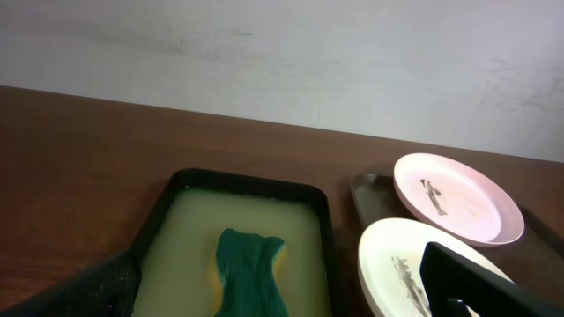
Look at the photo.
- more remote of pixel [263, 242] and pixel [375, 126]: pixel [375, 126]
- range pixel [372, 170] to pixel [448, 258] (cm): 45
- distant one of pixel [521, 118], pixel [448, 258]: pixel [521, 118]
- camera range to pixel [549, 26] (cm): 54
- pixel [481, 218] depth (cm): 43
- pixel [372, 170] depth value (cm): 51
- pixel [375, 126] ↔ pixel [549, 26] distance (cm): 36
